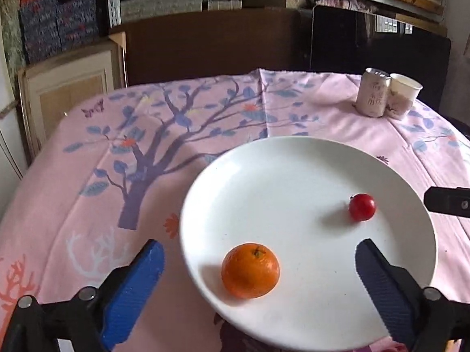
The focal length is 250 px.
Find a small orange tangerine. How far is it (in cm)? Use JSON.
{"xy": [250, 270], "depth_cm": 17.0}
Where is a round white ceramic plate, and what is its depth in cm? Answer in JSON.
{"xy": [343, 160], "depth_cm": 31.0}
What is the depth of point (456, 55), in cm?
106.9
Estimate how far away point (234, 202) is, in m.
0.263
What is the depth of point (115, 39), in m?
0.848
